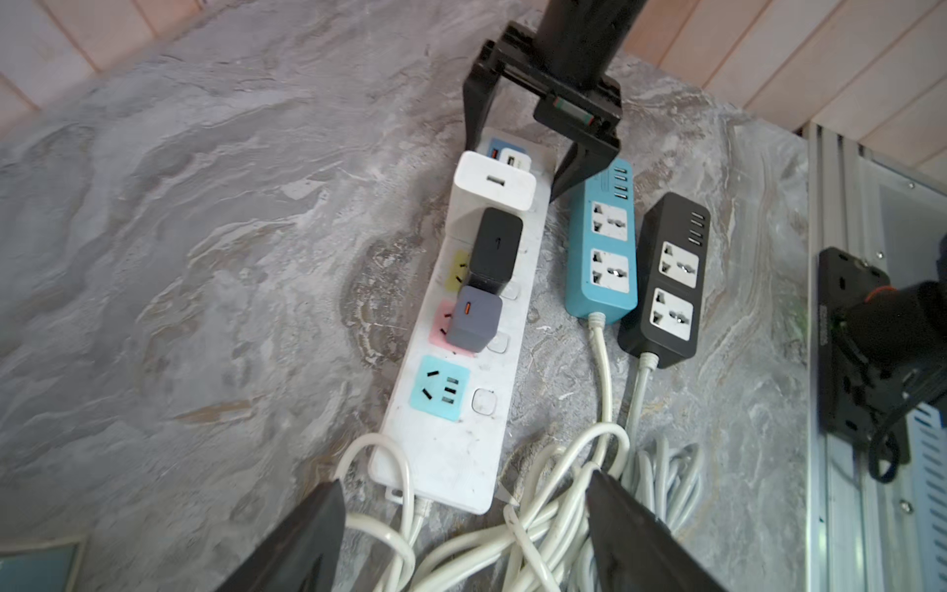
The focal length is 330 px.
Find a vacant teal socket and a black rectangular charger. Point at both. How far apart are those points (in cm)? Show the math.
Vacant teal socket: pixel (440, 389), depth ≈ 22.2 cm
Black rectangular charger: pixel (494, 246), depth ≈ 21.3 cm
Difference across the image ≈ 9.5 cm
Depth difference = 22.2 - 21.3 = 0.9 cm
Straight-line distance = √(difference across the image² + depth difference²) = √(9.5² + 0.9²) = 9.5 cm
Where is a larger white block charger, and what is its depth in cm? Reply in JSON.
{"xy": [494, 187], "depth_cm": 22.1}
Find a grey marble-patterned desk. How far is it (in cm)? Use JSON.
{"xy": [204, 256], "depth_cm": 26.4}
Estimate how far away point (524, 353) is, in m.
0.273
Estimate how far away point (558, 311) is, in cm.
29.2
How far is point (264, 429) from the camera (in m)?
0.225
